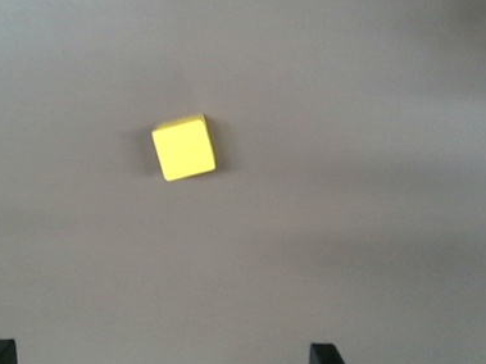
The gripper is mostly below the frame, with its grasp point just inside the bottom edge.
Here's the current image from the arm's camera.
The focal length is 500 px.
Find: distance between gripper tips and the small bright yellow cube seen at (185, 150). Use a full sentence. The separation between the fingertips and the small bright yellow cube seen at (185, 150) measures 12.5 inches.
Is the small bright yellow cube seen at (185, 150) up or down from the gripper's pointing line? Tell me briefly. It's up.
